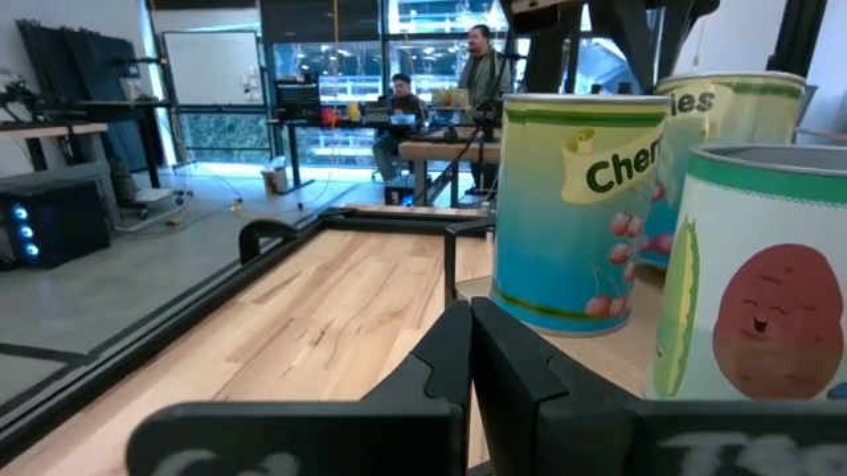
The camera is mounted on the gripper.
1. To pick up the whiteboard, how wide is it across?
About 3.4 feet.
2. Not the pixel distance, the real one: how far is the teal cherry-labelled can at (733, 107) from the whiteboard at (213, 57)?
About 18.7 feet.
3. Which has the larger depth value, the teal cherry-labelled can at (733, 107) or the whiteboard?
The whiteboard.
